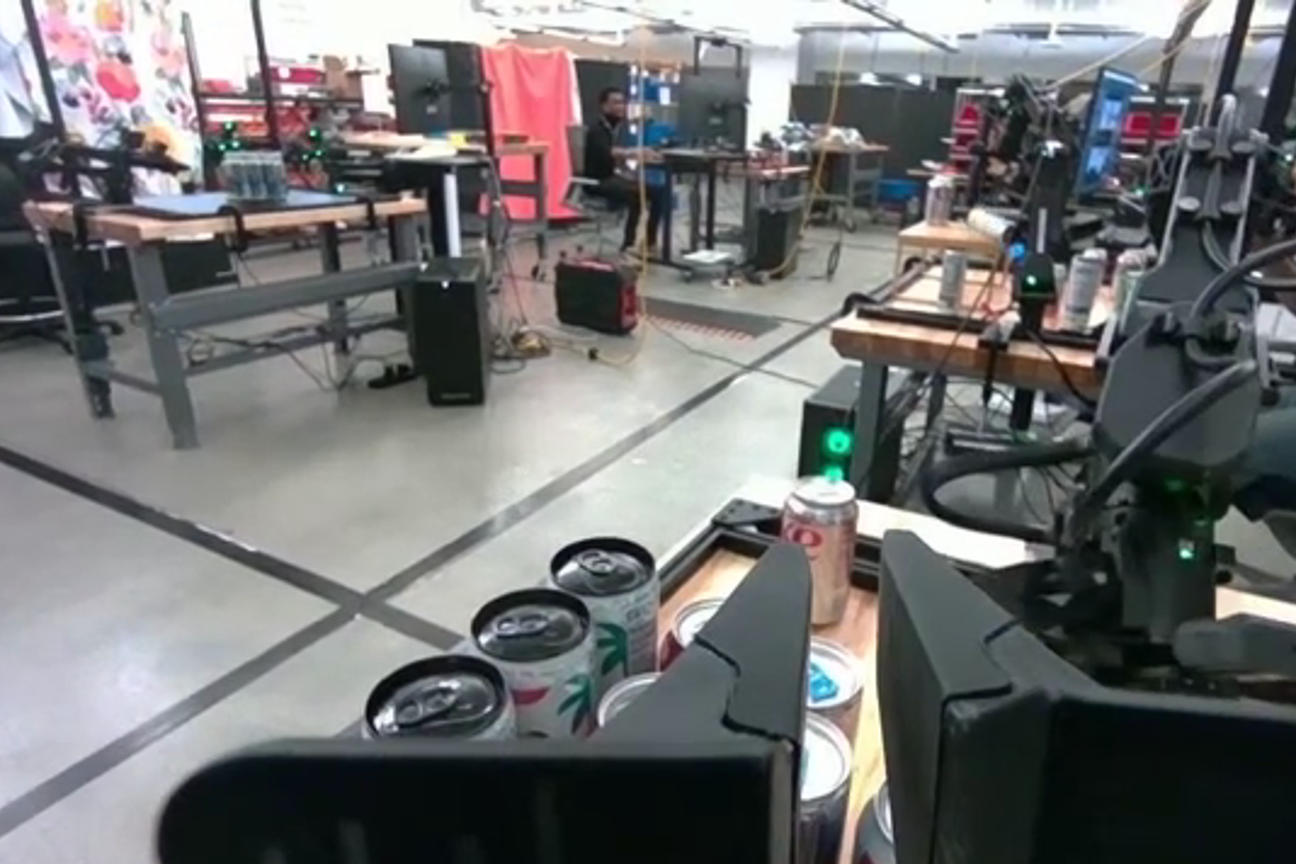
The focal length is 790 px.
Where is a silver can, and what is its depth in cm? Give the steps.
Location: (438, 700)
Edges: (367, 697), (508, 697)
Size in pixels = 508 - 367 = 141 px
Real size ≈ 5.4 cm
Distance = focal length * real size / size in pixels = 790 * 5.4 / 141 = 30.3 cm
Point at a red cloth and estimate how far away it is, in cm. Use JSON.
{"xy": [530, 74], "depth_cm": 483.4}
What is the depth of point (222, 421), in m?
3.332
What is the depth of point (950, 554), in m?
0.815
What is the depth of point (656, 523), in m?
2.685
